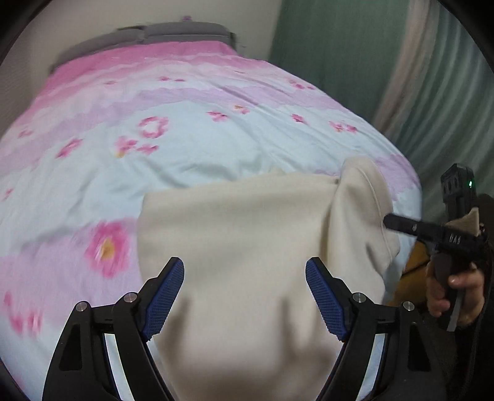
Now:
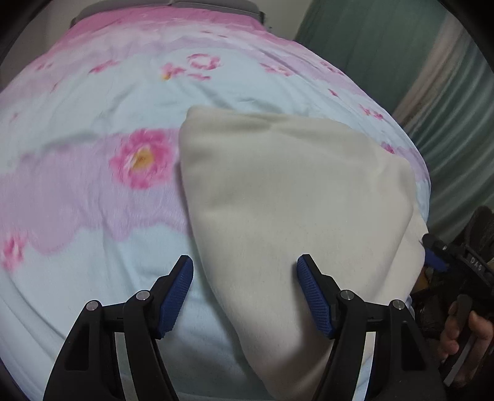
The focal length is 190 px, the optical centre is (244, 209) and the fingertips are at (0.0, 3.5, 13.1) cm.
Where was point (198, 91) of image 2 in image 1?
[147, 167]
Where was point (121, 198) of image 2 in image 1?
[98, 284]
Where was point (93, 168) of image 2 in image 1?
[74, 258]
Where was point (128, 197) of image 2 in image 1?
[103, 283]
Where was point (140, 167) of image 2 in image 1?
[107, 257]
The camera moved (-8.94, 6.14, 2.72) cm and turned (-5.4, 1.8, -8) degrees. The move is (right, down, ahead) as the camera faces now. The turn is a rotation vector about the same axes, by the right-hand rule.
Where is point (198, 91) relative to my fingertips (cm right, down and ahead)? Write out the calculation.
Same point in image 1: (147, 167)
Lens distortion: too large to triangulate
Depth by eye ≈ 24.2 cm
Right of the camera ≈ -6.9 cm
Down from the camera ≈ -17.9 cm
Offset = (right, down, depth) - fingertips = (-6.9, -17.9, 24.2) - (0.0, 3.5, 13.1) = (-6.9, -21.4, 11.1) cm
If I closed now, would that point be between the fingertips? no
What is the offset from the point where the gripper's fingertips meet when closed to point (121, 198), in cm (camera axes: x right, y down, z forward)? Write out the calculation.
Same point in image 1: (98, 284)
Lens distortion: too large to triangulate
Depth by eye ≈ 14.4 cm
Right of the camera ≈ -10.9 cm
Down from the camera ≈ -1.0 cm
Offset = (right, down, depth) - fingertips = (-10.9, -1.0, 14.4) - (0.0, 3.5, 13.1) = (-10.9, -4.5, 1.3) cm
If I closed now, would that point be between the fingertips? no
